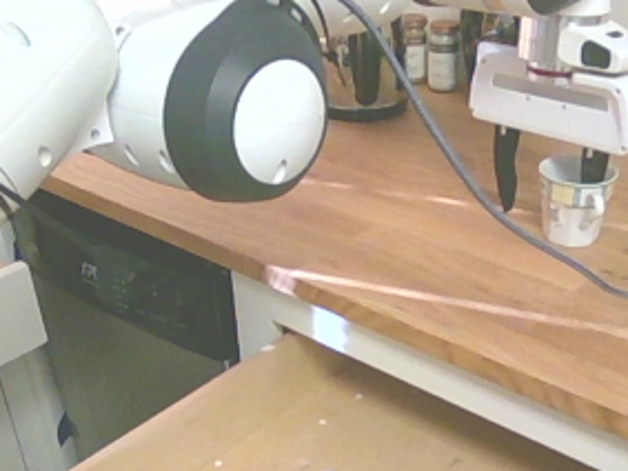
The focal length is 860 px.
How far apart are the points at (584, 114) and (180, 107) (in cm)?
51.7
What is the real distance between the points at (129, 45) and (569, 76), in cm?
50.6
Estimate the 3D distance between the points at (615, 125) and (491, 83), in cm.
15.4
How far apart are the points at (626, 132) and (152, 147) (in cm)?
51.0
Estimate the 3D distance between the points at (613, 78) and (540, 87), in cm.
9.1
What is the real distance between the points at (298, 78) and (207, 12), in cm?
6.3
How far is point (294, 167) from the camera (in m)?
0.49
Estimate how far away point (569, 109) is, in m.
0.86
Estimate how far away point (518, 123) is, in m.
0.91
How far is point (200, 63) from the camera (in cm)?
45.0
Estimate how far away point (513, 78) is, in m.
0.90
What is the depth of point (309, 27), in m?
0.51
